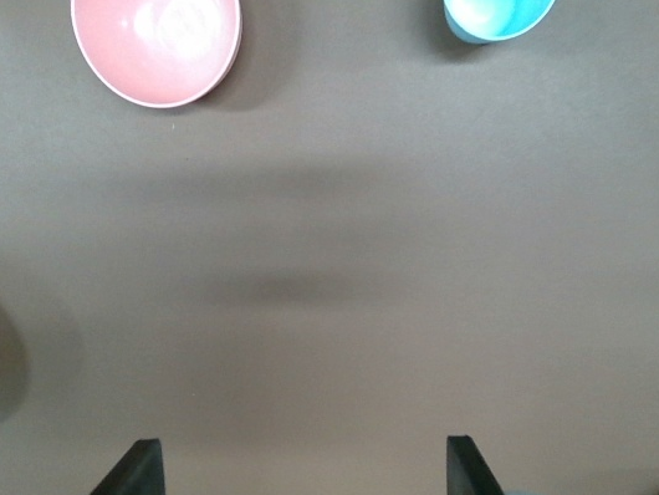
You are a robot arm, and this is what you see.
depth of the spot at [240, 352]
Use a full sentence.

The spot at [240, 352] has a depth from the camera of 49.4 centimeters.

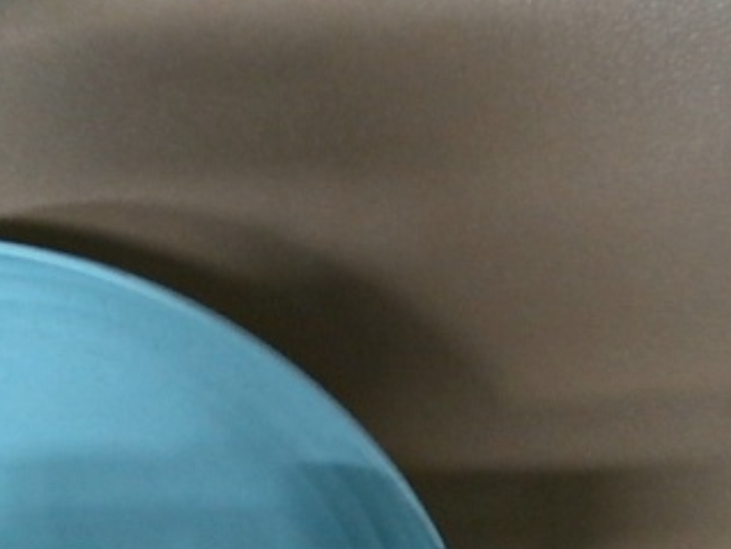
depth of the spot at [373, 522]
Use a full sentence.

The spot at [373, 522] has a depth from the camera of 18.0 centimeters.

